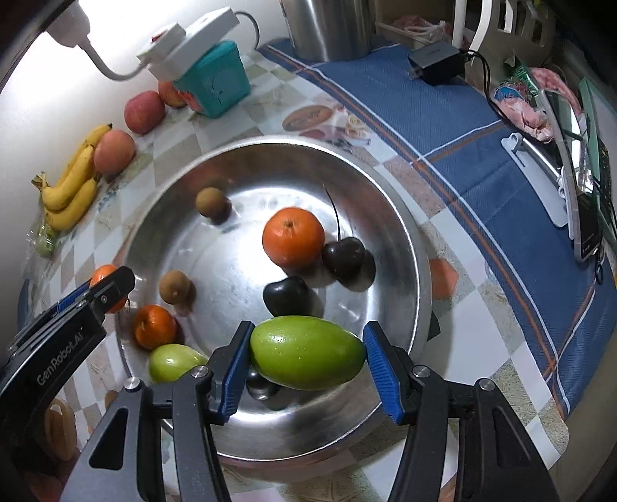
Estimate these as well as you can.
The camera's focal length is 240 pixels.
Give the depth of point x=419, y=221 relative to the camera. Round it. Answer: 15cm.
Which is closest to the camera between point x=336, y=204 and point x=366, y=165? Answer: Point x=366, y=165.
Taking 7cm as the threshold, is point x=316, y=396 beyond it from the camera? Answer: Yes.
